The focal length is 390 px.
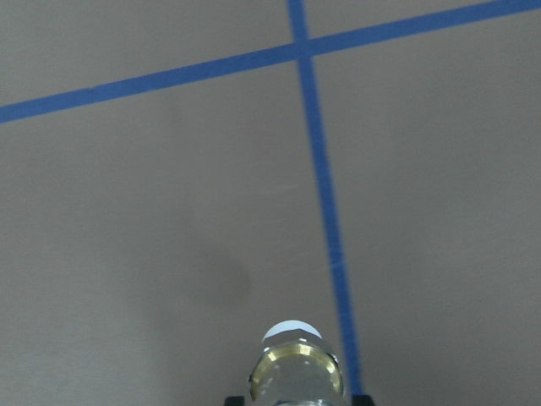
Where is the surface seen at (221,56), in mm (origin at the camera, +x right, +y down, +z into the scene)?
(-30, -92, 244)

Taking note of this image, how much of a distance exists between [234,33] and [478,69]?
15.3 centimetres

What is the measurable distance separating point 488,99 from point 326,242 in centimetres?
13.6

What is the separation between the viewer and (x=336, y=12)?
241 millimetres

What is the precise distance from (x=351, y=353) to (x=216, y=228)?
4.94 inches

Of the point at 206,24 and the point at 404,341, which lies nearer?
the point at 206,24

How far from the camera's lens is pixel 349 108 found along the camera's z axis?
0.813 ft

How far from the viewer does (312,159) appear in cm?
25.2

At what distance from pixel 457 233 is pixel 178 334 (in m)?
0.199

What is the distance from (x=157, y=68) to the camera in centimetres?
24.6

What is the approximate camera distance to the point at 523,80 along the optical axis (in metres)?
0.244

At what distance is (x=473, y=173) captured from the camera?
0.252m

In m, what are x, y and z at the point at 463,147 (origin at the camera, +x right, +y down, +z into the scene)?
(0.123, -0.036, 0.250)

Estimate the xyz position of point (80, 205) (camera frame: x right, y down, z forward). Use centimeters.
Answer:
(-12.5, 0.1, 25.8)

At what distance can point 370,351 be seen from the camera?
0.883 ft

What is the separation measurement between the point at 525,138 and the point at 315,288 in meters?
0.165

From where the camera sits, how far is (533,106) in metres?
0.246

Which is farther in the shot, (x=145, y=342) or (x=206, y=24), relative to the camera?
(x=145, y=342)

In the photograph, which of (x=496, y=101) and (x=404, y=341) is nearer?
(x=496, y=101)

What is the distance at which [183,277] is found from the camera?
0.864 ft

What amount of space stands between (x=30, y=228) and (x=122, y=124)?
0.094 metres
